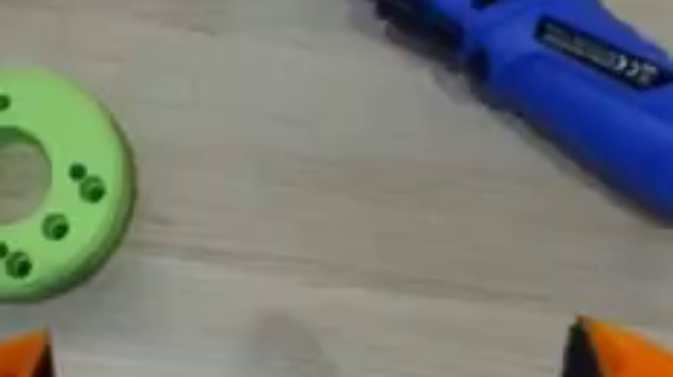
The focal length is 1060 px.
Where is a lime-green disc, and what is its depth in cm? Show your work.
Pixel: (30, 256)
Edges: (8, 68), (8, 300)
Size in pixels = 300 - 68 = 232 px
Actual size ≈ 8.7 cm
Distance from the camera = focal length * actual size / size in pixels = 1060 * 8.7 / 232 = 39.8 cm
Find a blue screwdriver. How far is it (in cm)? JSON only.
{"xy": [477, 1], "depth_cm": 37.8}
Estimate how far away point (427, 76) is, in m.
0.410
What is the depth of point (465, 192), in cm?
40.2
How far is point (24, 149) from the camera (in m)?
0.408
